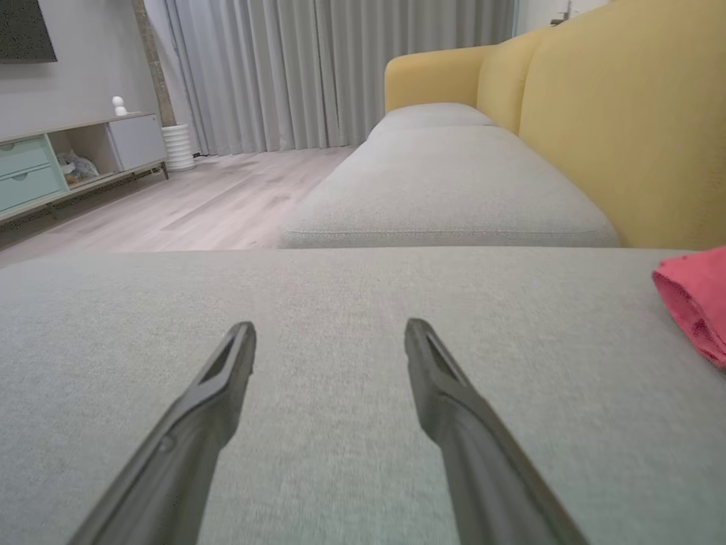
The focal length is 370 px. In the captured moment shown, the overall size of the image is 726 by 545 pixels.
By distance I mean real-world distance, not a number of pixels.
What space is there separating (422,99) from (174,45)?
2.54m

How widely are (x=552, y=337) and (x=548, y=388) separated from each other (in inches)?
2.05

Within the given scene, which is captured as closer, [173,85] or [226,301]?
[226,301]

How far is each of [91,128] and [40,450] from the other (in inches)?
113.40

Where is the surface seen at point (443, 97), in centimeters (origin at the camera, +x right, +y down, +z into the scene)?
(52.0, -114.5, 259.1)

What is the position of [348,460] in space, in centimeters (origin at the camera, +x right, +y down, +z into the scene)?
(-0.7, 9.5, 18.0)

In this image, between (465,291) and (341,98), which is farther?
(341,98)

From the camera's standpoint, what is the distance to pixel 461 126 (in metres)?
1.41

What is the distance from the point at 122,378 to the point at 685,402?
1.130ft

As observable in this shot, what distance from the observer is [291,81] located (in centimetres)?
350.6

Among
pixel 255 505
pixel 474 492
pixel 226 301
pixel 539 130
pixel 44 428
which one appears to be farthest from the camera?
pixel 539 130

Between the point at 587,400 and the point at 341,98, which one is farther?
the point at 341,98

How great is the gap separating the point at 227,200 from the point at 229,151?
6.395 feet

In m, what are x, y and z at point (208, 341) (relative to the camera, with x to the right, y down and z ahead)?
(-0.117, 0.052, 0.269)

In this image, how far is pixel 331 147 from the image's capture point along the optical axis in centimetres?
360.3

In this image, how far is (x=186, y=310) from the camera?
311 mm

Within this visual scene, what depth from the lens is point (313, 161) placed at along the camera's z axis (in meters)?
3.04

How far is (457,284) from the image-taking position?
0.33 metres

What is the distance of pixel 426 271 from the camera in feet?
1.19

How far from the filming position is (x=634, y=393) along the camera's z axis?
215 mm

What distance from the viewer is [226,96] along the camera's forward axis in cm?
363.6

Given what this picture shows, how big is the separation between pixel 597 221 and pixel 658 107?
0.19 m

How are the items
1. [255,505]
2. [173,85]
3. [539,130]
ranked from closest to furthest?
[255,505] < [539,130] < [173,85]
